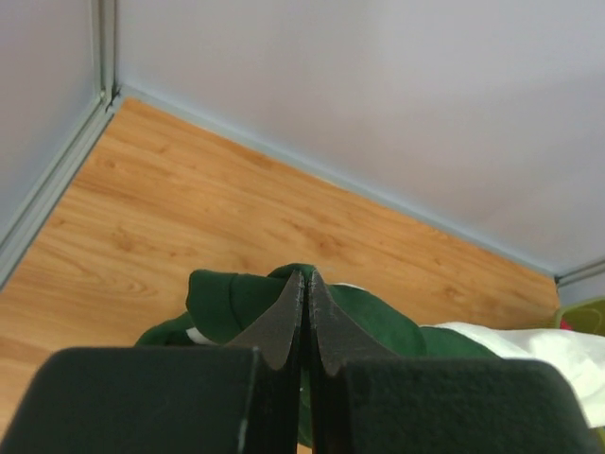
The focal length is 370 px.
In this photo, does the point at (56, 343) lie less than 220 mm from the point the shot was taken from?
No

Of the point at (245, 95) and the point at (167, 419), which is a longer way from the camera? Tell me briefly.
The point at (245, 95) is farther.

How much farther away does the point at (123, 282) sit than the point at (260, 365)? Answer in mm. Tell me briefly.
Around 488 mm, I think.

depth from camera for the point at (272, 95)
Answer in mm. Tell me briefly.
About 660 mm from the camera.

Would you say the point at (382, 156) lies more than 2000 mm from where the camera is?
No

